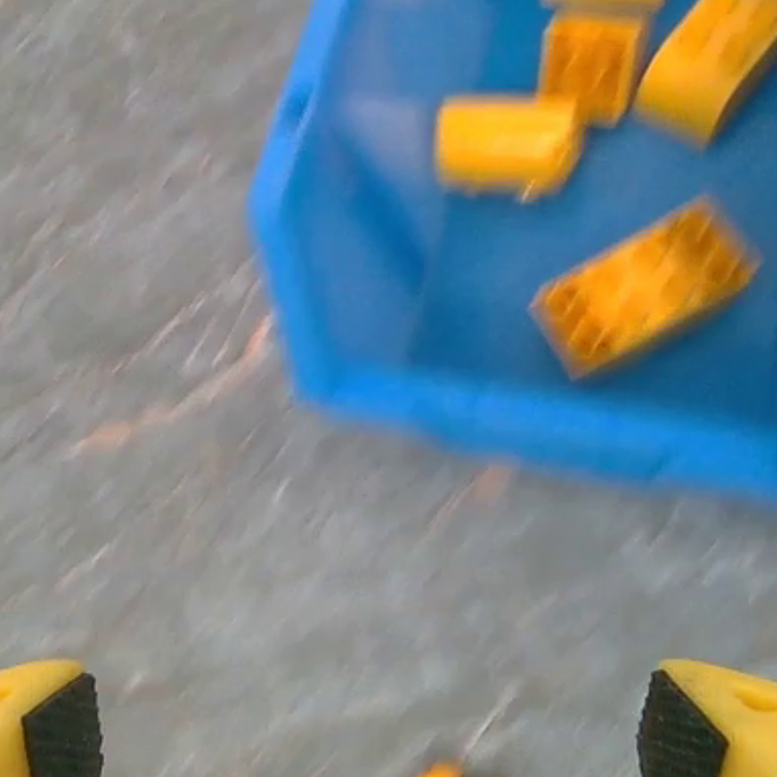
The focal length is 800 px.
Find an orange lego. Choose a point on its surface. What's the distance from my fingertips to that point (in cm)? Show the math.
Where the fingertips would meet: at (369, 697), depth ~ 9.3 cm
Orange lego: at (676, 271), depth ~ 25.6 cm
Forward = object depth - fingertip depth = 25.6 - 9.3 = 16.3 cm
Right of the fingertips ~ 10.0 cm
Down from the fingertips ~ -7.6 cm
Distance = sqrt(forward**2 + right**2 + down**2) = sqrt(16.3**2 + 10.0**2 + (-7.6)**2) = 20.6 cm
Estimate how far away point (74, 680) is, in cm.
8.6
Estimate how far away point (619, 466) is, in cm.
22.3
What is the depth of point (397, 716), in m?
0.267
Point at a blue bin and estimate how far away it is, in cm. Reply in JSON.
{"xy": [405, 281], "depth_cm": 28.6}
